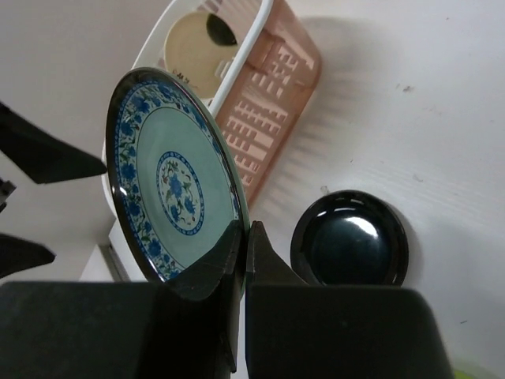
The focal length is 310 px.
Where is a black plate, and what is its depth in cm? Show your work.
Position in the image: (349, 238)
Edges: (293, 237), (406, 238)
Size in the image = √((406 - 293)² + (238 - 237)²) = 113 px
Actual size ≈ 14.1 cm
Distance = focal length · actual size / size in the image = 310 · 14.1 / 113 = 38.7 cm
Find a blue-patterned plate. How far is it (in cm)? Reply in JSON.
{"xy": [176, 187], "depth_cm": 19.2}
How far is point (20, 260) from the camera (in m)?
0.18
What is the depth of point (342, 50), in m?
0.47
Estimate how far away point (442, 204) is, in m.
0.33
